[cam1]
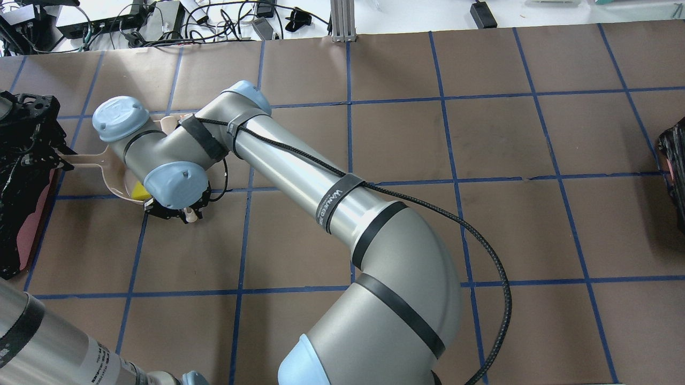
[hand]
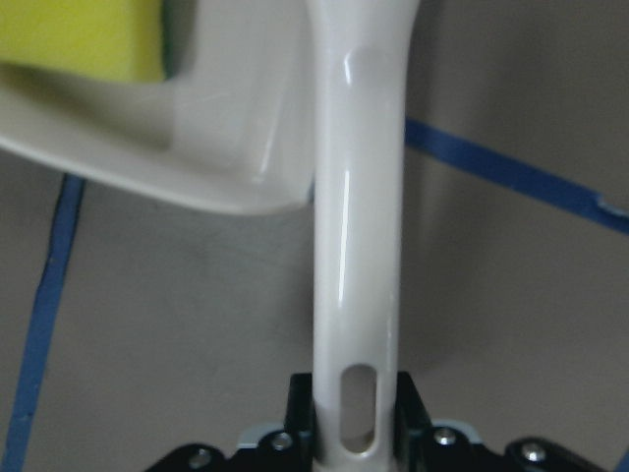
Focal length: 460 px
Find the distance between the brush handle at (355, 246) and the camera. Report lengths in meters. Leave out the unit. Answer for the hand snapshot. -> 0.121
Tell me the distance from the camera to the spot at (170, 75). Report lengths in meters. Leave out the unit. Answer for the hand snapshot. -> 0.156
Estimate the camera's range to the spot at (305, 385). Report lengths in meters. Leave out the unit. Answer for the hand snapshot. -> 0.146
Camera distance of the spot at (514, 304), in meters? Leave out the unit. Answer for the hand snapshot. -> 0.167
